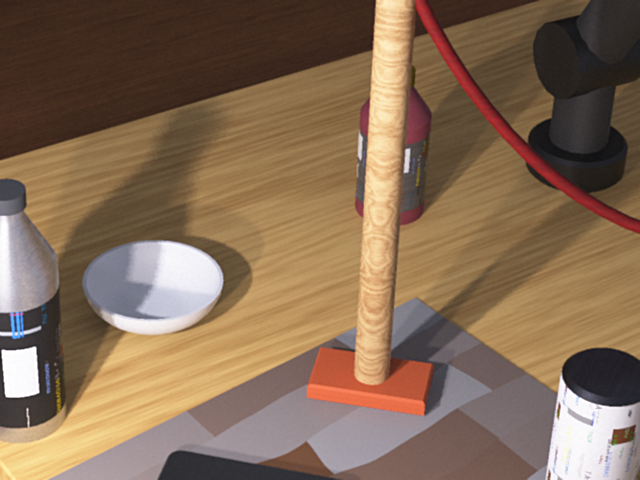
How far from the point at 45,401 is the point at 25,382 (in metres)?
0.028

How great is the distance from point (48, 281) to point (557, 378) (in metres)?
0.433

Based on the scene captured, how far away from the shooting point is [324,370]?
1.409 meters

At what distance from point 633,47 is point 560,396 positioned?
0.480m

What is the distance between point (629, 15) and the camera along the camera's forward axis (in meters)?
1.544

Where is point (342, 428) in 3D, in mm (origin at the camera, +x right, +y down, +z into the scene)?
(18, 149, 1374)

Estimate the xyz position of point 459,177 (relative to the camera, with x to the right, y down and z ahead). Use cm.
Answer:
(13.5, -6.1, 169.2)

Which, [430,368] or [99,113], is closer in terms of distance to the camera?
[430,368]

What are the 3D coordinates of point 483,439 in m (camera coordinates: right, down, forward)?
(0.128, 0.157, 1.369)

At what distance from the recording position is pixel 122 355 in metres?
1.443

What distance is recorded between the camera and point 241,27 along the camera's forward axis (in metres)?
3.279

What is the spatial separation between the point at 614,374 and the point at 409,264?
1.163ft

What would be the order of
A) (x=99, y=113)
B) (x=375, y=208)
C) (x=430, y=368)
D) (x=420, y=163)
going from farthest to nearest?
(x=99, y=113) → (x=420, y=163) → (x=430, y=368) → (x=375, y=208)

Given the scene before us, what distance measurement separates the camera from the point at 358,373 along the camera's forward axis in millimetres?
1397

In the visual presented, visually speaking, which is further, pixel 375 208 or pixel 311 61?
pixel 311 61

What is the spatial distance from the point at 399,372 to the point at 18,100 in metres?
1.750

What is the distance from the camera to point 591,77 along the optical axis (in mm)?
1606

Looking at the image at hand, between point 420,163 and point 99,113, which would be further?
point 99,113

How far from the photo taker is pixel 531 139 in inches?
66.60

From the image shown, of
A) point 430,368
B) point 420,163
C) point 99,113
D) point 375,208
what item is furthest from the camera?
point 99,113

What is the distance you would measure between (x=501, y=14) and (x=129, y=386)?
0.777 meters

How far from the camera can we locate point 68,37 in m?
3.221

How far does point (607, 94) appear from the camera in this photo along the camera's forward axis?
64.62 inches
